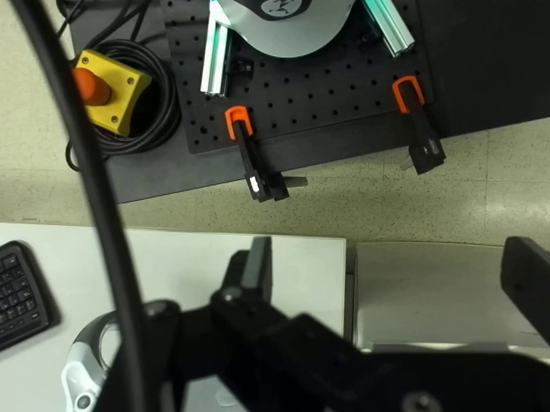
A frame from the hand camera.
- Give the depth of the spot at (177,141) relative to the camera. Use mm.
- 592mm
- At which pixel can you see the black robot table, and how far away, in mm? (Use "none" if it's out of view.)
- (491,69), 468mm
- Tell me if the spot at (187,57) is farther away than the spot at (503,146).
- no
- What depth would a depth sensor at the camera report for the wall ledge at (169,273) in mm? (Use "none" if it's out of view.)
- none
